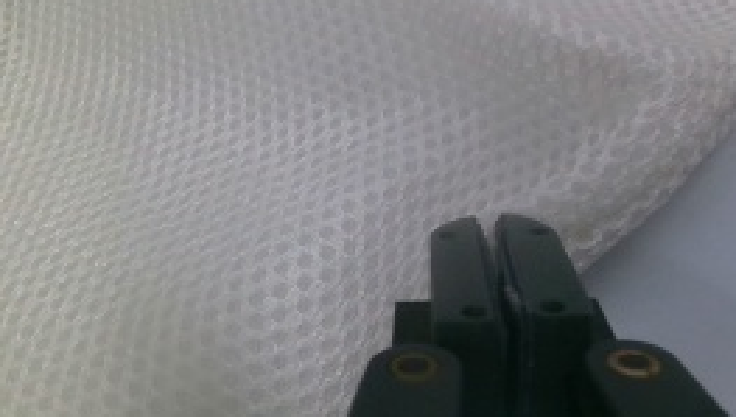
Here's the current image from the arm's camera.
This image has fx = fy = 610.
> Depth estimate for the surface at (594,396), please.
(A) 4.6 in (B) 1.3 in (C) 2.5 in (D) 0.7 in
C
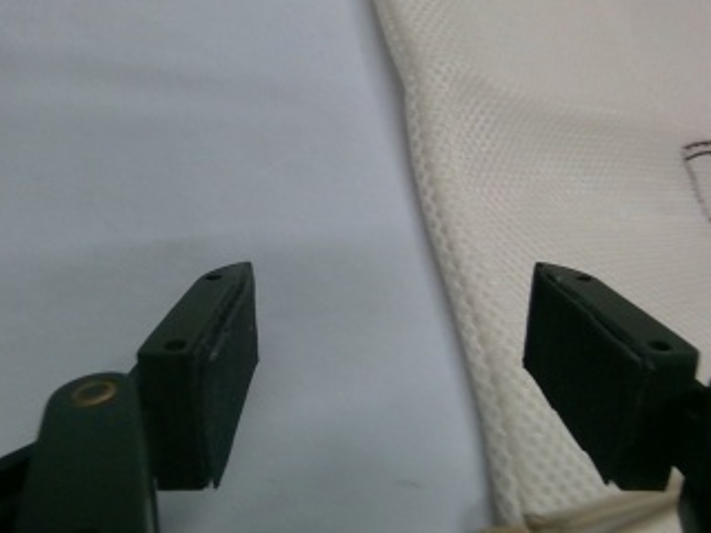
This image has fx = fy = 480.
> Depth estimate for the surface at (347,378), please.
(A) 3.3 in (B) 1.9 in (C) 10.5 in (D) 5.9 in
D
